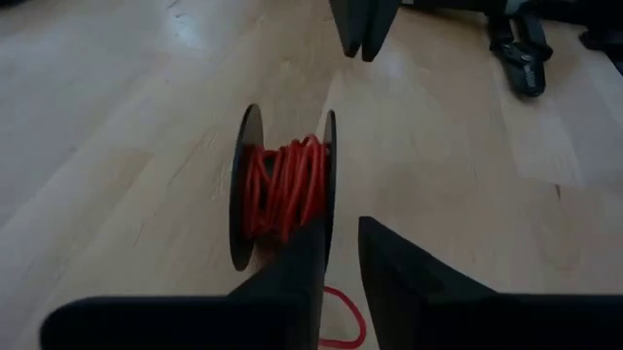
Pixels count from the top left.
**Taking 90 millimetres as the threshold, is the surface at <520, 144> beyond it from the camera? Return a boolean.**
True

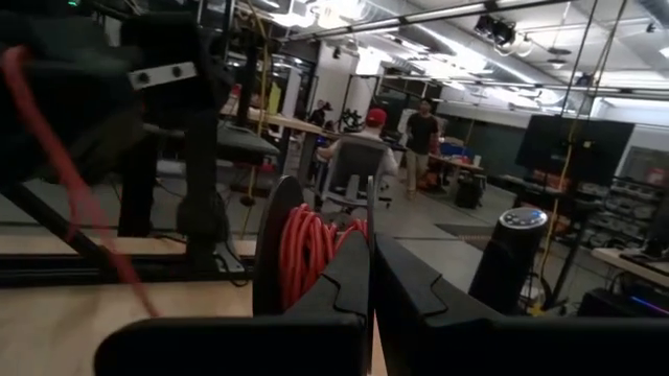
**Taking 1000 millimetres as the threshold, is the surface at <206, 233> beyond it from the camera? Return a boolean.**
False

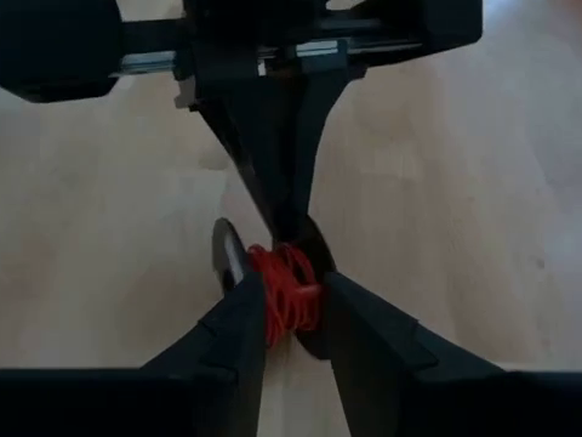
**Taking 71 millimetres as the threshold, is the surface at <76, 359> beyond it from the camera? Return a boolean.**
True

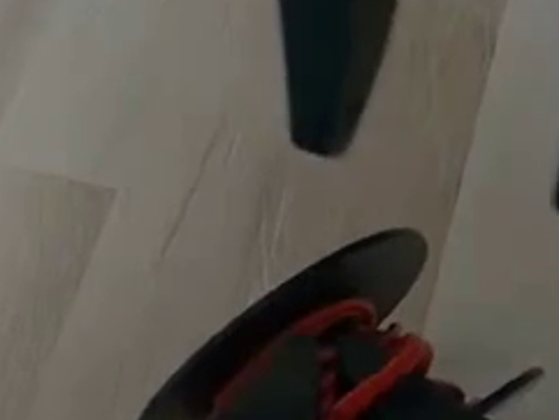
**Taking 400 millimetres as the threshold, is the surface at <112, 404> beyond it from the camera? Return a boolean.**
False

